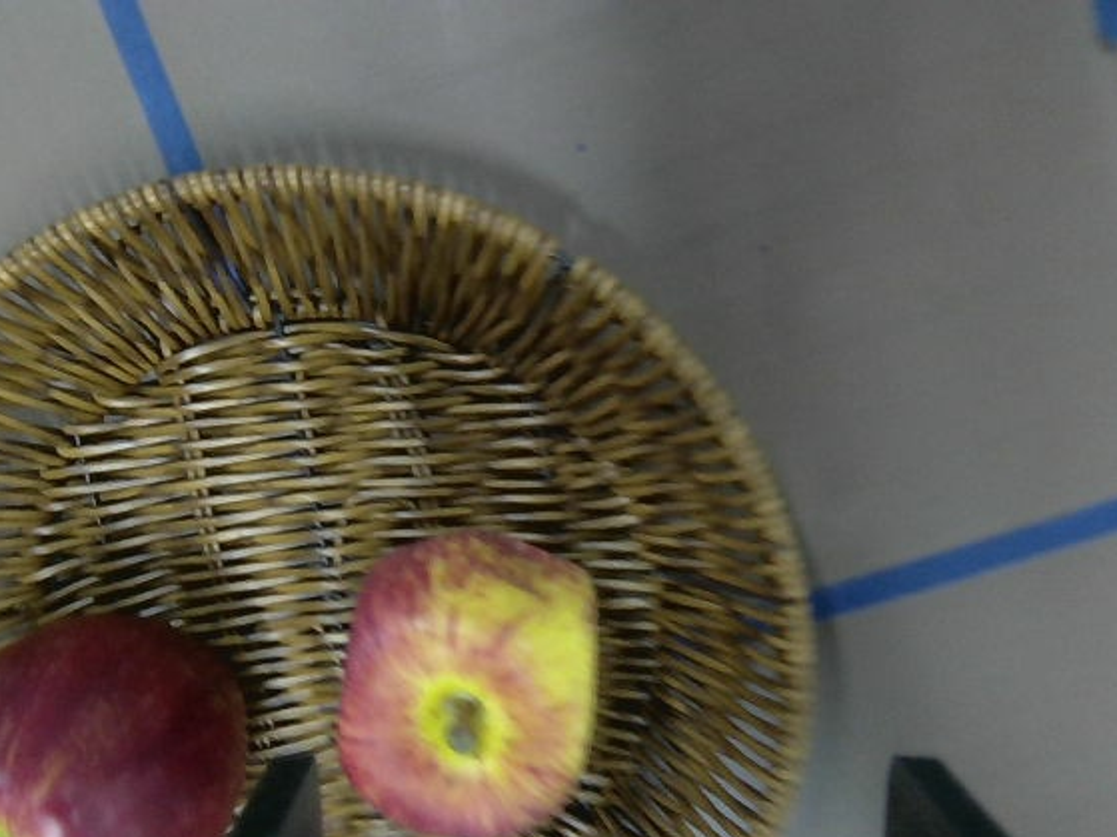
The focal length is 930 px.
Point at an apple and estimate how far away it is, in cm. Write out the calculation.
Position in the image: (472, 650)
Edges: (344, 669), (594, 700)
Size in pixels = sqrt((594 - 344)^2 + (700 - 669)^2) = 252 px
Real size ≈ 5.9 cm
Depth = focal length * real size / size in pixels = 930 * 5.9 / 252 = 21.8 cm
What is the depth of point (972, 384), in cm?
26.0
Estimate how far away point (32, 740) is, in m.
0.21
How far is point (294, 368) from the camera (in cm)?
26.4
